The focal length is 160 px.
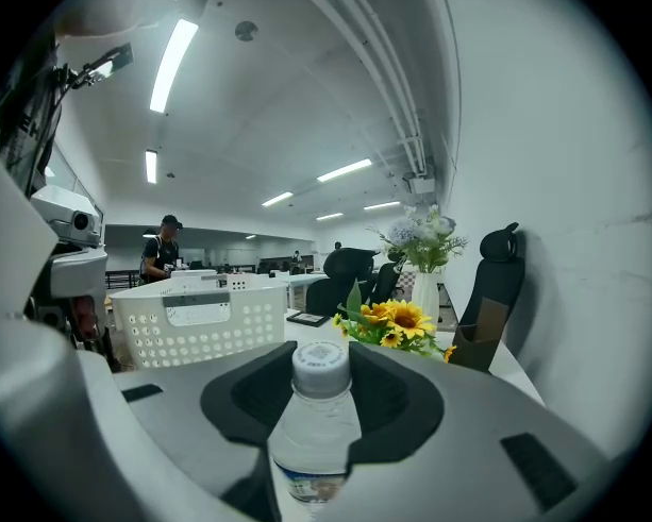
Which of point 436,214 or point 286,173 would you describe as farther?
point 286,173

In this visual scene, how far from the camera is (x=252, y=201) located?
522.3cm

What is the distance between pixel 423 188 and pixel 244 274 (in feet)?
15.55

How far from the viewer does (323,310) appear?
76.9 cm

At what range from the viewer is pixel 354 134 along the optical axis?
2.83 metres

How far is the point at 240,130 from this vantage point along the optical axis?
2.45 metres

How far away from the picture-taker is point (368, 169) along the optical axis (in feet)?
13.17

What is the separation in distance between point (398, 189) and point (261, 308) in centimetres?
603.8

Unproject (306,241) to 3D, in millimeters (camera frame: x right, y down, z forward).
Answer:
(-794, -797, 6606)

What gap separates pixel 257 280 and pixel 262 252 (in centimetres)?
576.5

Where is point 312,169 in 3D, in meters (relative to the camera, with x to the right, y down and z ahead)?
(-0.378, -2.578, 4.161)

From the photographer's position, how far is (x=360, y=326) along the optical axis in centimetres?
28.0

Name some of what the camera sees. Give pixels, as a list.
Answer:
- person (164, 251)
- white perforated basket (199, 318)
- clear water bottle (314, 421)
- white cap (318, 357)

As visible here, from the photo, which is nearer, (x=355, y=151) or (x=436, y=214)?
(x=436, y=214)

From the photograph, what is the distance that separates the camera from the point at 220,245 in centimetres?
496.0

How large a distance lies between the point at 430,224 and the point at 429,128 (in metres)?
3.60

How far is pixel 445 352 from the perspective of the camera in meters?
0.20

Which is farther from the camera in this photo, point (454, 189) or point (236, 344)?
point (454, 189)
